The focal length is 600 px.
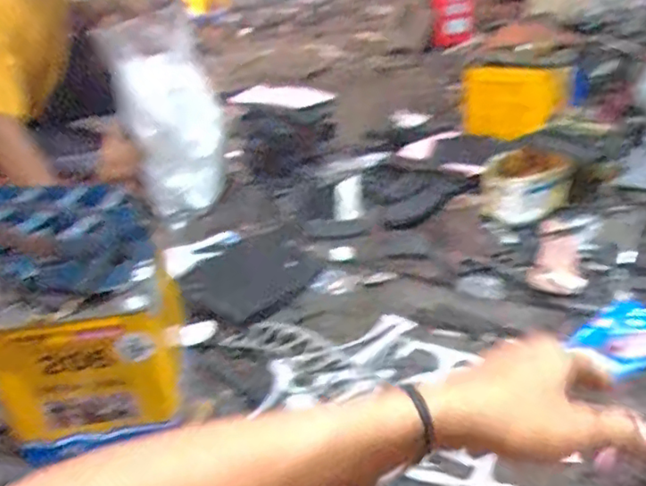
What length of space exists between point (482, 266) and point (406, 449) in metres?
1.044

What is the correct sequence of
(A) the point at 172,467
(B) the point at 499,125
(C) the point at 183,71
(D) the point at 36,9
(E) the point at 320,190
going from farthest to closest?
(B) the point at 499,125
(E) the point at 320,190
(C) the point at 183,71
(D) the point at 36,9
(A) the point at 172,467

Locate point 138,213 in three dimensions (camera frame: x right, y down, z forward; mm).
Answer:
(-270, -43, 883)

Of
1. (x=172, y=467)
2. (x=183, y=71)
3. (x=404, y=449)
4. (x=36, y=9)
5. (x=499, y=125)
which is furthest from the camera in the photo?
(x=499, y=125)

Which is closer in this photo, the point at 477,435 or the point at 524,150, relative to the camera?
the point at 477,435

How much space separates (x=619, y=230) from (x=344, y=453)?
1.231m

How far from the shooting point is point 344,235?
1.431 metres

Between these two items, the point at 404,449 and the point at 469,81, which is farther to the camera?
the point at 469,81

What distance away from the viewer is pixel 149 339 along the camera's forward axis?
831 mm

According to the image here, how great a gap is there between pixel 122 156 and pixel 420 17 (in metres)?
1.644

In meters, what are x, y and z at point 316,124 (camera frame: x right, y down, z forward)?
(-0.018, -0.315, 1.605)

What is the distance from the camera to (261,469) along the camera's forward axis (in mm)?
266

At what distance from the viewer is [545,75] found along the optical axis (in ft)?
5.438

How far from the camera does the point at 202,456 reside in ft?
0.857

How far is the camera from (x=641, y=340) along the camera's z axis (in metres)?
1.057

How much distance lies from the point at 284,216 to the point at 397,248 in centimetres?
30.7

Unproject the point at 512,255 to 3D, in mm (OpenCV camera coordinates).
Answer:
(408, 26, 1297)

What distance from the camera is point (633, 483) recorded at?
31.65 inches

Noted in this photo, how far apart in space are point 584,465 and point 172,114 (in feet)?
3.648

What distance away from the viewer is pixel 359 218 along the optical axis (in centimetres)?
147.8

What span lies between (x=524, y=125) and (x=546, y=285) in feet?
2.268

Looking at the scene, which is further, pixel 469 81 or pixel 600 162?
pixel 469 81

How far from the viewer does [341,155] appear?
1.713 meters
